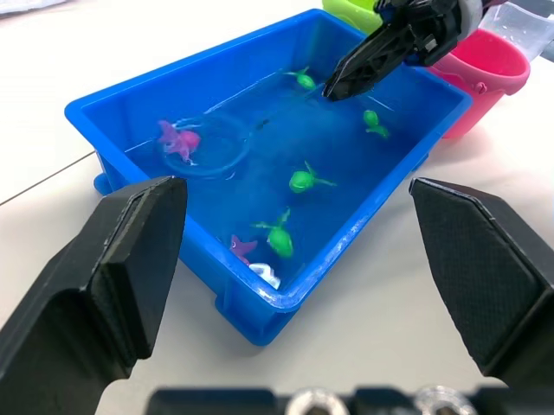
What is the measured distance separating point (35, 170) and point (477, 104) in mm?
418

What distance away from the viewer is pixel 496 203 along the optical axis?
0.072 meters

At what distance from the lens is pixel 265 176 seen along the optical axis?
11.49 inches

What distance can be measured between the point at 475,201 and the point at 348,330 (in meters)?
0.186

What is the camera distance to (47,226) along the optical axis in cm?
24.5

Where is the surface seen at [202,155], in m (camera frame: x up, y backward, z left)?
(0.044, -0.287, 0.063)

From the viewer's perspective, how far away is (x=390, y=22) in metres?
0.247

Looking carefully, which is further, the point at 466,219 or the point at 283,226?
the point at 283,226

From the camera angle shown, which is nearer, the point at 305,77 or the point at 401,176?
the point at 401,176

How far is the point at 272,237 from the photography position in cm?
24.6

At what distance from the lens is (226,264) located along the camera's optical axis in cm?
17.4

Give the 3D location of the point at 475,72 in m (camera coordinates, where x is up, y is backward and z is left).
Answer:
(0.131, -0.324, -0.192)

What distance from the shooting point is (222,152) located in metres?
0.294

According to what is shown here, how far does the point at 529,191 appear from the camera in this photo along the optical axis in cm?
37.8

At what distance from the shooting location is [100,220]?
6.5 centimetres

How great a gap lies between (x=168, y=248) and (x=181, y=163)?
0.207 meters

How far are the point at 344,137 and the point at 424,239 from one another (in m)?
0.268

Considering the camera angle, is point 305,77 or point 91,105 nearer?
point 91,105

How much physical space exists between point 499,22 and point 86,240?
1.764 ft

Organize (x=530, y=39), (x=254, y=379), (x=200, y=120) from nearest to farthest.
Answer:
1. (x=254, y=379)
2. (x=200, y=120)
3. (x=530, y=39)

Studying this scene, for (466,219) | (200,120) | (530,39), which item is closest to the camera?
(466,219)

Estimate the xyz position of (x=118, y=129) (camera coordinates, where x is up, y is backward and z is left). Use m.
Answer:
(0.059, -0.253, 0.118)

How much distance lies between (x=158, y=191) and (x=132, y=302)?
2.5 cm
